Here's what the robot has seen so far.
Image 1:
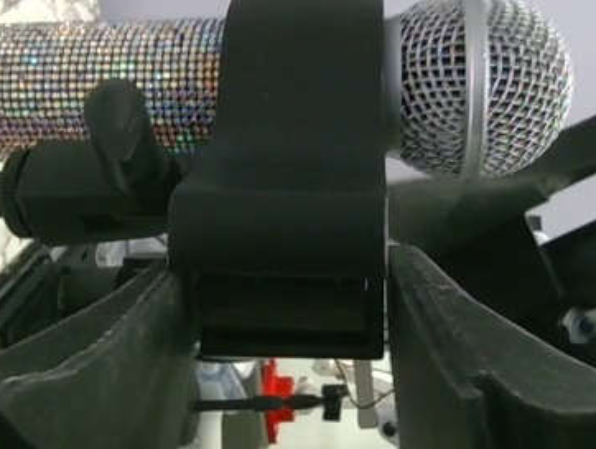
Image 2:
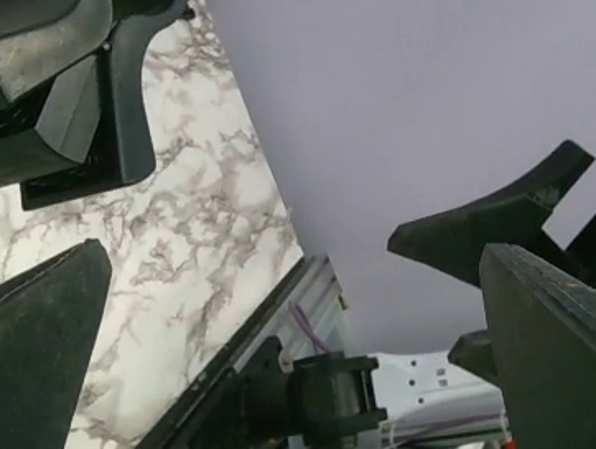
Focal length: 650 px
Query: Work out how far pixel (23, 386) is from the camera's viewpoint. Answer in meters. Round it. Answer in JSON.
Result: {"value_m": 0.11}
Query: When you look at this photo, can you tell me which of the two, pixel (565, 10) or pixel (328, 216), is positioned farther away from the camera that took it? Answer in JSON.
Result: {"value": "pixel (328, 216)"}
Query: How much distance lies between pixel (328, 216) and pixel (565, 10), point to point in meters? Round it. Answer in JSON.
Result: {"value_m": 0.40}
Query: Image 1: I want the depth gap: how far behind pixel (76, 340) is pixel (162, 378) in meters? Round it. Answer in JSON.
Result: {"value_m": 0.02}
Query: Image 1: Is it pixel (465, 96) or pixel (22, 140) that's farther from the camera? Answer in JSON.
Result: {"value": "pixel (22, 140)"}
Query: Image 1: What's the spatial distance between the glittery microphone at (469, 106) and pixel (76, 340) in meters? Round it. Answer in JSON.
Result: {"value_m": 0.10}
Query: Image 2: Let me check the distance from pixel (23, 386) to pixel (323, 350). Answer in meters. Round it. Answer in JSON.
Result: {"value_m": 0.78}
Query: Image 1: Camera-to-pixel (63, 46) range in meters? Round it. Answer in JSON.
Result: {"value_m": 0.17}
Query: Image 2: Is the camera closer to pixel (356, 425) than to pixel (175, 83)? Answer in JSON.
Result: {"value": true}
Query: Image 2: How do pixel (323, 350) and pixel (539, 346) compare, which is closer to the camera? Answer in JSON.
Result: {"value": "pixel (539, 346)"}
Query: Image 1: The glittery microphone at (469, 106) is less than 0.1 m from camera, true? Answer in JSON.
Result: {"value": false}
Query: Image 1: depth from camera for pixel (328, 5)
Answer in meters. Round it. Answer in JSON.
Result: {"value_m": 0.15}
